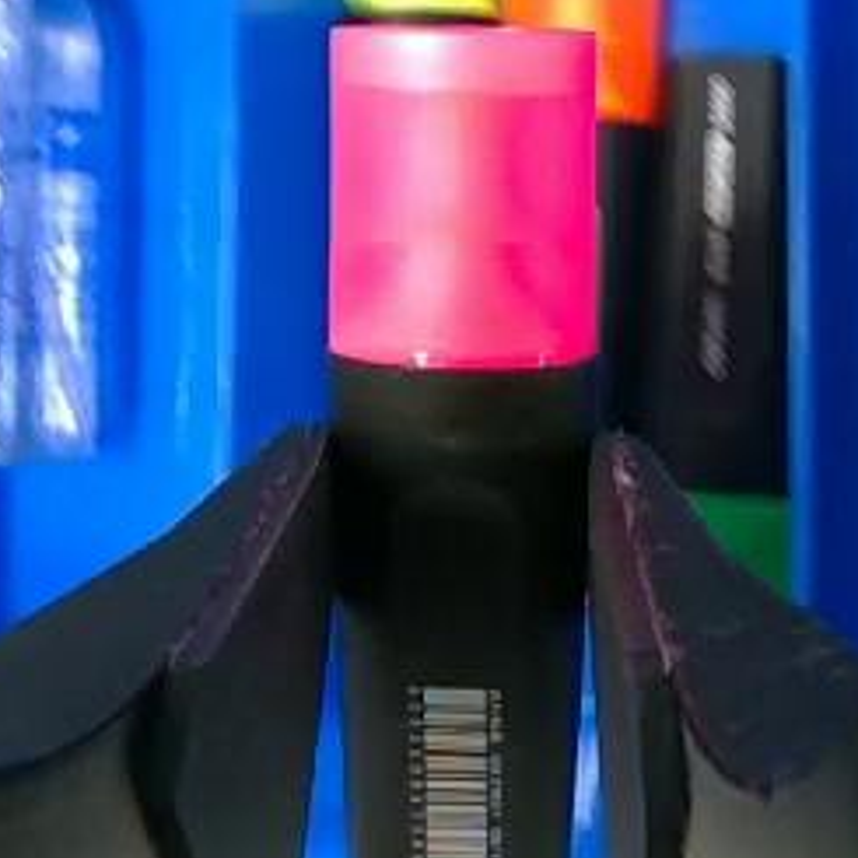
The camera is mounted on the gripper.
**Question:** is the pink cap at [457, 124] over 50mm wide
**Answer:** No.

